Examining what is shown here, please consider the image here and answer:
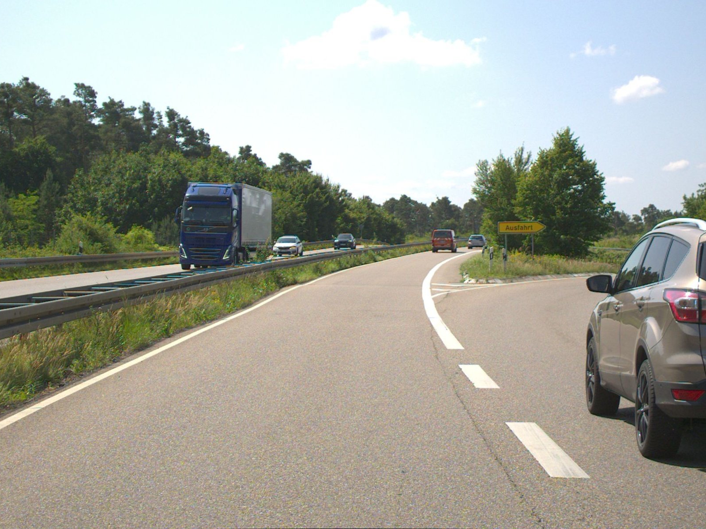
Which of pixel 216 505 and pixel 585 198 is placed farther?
pixel 585 198

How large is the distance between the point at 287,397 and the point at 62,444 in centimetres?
360

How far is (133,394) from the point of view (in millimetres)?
14917

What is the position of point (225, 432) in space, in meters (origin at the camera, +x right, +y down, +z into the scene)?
(-1.02, 1.33, 12.07)

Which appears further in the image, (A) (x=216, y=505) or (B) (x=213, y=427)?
(B) (x=213, y=427)

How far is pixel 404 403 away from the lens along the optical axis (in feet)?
47.0

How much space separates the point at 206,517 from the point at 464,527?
1.42 metres

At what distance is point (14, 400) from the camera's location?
13648 mm

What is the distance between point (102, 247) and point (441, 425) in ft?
180

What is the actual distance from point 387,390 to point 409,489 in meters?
6.16

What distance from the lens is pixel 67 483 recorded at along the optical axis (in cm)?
956

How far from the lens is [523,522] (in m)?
8.39

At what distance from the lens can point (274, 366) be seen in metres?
18.2

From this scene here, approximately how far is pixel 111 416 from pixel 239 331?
1158 cm

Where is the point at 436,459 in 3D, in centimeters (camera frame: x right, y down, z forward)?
(59, 136, 1062)

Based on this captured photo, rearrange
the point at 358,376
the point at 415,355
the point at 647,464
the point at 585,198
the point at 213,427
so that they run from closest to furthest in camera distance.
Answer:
the point at 647,464 < the point at 213,427 < the point at 358,376 < the point at 415,355 < the point at 585,198

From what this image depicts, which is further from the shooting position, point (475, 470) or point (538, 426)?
point (538, 426)

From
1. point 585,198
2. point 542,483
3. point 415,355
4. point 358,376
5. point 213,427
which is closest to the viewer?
point 542,483

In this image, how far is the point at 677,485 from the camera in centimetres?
966

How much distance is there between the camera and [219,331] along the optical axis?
24.7 meters

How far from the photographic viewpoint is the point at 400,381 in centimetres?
1643

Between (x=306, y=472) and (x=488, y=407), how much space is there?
4.30 m

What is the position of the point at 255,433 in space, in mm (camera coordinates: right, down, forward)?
(-771, 1321, 11913)
